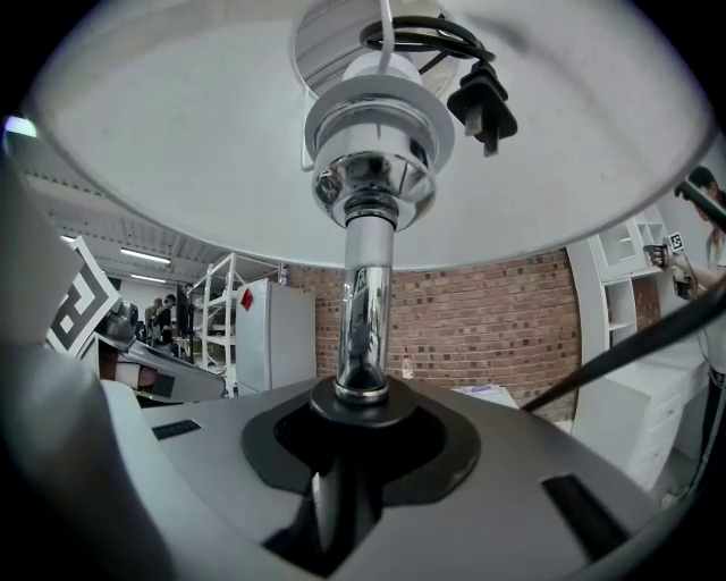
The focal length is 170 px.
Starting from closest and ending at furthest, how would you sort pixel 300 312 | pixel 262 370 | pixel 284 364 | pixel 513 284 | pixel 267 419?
1. pixel 267 419
2. pixel 513 284
3. pixel 262 370
4. pixel 284 364
5. pixel 300 312

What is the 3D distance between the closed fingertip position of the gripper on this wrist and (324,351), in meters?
1.540

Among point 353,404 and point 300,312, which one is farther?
point 300,312

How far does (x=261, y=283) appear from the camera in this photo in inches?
45.03

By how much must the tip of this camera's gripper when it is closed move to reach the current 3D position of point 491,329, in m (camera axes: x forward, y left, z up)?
(0.824, -0.820, -0.198)

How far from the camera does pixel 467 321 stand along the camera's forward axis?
39.80 inches

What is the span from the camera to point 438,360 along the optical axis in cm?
105.9

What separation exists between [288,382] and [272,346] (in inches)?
12.95

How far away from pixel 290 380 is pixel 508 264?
5.821 feet

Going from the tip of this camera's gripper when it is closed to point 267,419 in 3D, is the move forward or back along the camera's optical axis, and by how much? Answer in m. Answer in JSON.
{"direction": "back", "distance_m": 0.053}

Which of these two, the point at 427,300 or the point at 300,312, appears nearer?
the point at 427,300

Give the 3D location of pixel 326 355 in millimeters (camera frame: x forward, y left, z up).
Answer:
(1503, 347, -604)

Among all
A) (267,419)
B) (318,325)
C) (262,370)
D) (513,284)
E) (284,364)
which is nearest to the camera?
(267,419)

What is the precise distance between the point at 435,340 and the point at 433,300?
0.280m

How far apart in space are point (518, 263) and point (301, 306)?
1660 millimetres

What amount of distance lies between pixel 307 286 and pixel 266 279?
2.046ft

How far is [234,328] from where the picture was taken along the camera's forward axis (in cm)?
182.3

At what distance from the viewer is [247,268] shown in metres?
1.839

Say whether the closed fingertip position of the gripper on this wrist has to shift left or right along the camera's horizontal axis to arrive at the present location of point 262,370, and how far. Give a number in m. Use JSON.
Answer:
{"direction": "left", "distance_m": 0.691}

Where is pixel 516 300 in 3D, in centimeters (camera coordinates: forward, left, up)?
(87.7, -97.1, -6.3)

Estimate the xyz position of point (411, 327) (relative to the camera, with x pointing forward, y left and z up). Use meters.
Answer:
(1.184, -0.338, -0.265)

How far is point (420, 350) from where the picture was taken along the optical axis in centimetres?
112.8

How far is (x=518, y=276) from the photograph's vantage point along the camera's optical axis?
0.886m

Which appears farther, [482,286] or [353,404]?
[482,286]

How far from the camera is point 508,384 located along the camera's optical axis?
0.815 meters

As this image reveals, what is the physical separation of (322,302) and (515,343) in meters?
1.564

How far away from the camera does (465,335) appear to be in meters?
1.003
